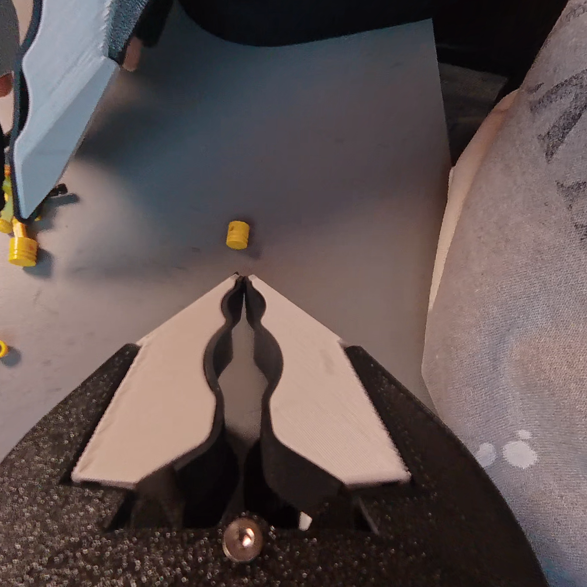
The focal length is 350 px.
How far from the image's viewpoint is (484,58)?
297 mm

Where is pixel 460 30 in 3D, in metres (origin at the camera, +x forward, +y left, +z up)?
(0.288, -0.116, 0.188)

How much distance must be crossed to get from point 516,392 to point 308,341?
0.083 metres

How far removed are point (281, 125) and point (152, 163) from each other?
0.226 feet

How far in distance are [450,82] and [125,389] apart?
32.5 cm

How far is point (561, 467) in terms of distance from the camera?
0.401 ft

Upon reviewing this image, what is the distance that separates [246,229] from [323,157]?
6.1cm

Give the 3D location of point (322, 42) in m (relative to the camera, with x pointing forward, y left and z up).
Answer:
(0.209, -0.013, 0.138)

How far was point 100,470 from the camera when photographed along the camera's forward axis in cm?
5.9

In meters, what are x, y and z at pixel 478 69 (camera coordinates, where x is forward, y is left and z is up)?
(0.310, -0.139, 0.173)

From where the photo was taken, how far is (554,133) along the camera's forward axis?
0.143 metres

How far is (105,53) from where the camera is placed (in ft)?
0.347

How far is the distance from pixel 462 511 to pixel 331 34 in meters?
0.231

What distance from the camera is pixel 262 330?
0.345 ft

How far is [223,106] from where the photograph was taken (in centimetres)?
18.4

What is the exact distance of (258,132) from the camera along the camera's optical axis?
184 mm

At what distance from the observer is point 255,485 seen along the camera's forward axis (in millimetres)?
139
